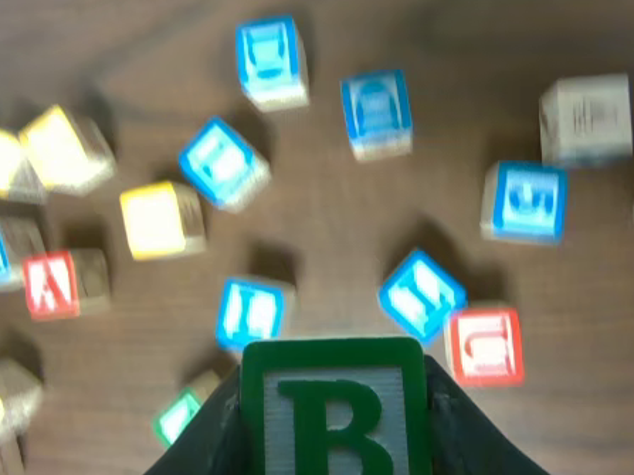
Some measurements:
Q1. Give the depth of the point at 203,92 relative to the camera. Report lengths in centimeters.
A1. 26.2cm.

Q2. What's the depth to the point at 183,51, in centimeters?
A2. 26.5cm.

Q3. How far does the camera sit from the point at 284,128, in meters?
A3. 0.254m.

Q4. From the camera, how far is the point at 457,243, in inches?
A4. 9.3in.

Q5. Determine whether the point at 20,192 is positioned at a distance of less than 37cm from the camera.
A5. Yes.

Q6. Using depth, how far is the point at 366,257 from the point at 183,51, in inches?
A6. 6.2in.

